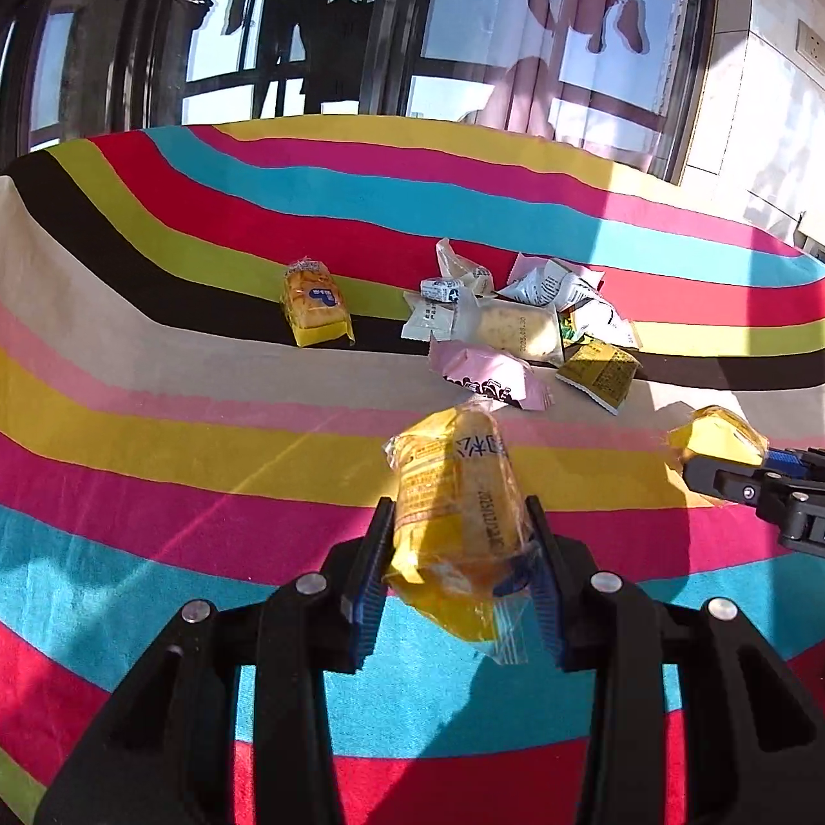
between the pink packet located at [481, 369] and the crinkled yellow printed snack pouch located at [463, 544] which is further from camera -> The pink packet.
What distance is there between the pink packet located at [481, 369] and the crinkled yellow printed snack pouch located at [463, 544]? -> About 14.8 cm.
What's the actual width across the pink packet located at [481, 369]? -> About 2.8 cm.
